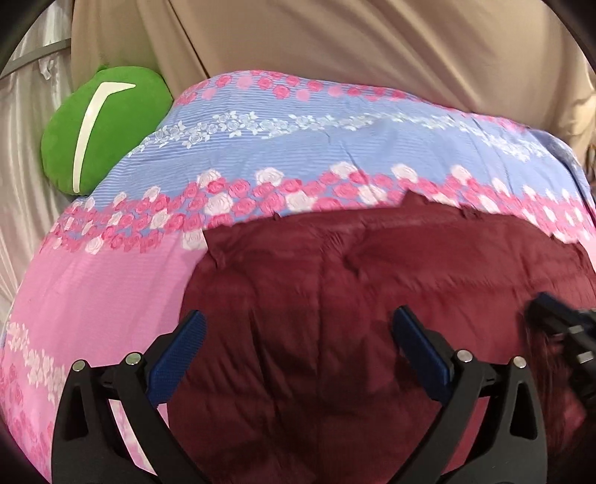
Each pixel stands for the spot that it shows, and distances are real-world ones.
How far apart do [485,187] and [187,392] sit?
44.1 cm

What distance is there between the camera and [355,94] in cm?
40.8

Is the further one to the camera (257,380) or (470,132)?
(470,132)

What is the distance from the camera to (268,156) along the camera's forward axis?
1.062ft

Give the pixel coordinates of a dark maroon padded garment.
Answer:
(354,279)

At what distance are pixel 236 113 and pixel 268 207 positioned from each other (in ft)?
0.75

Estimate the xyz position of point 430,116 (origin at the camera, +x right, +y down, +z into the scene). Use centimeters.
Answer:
(26.8, -24.9, 35.3)

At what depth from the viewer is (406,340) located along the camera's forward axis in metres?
0.09

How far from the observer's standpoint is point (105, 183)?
0.32 meters

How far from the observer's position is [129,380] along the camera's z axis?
0.161 ft

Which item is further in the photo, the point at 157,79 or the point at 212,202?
the point at 157,79

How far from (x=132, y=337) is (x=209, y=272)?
104 millimetres

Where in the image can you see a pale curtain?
(22,149)

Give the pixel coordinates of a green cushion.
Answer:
(93,138)

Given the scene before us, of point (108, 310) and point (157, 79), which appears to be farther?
point (157, 79)

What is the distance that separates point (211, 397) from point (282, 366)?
1.88 inches

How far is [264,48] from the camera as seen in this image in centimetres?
33.8

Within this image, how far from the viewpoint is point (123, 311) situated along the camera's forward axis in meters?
0.17

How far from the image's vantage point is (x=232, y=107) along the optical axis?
0.36 meters

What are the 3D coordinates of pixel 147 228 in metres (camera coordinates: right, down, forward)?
(-0.193, -0.016, 0.250)
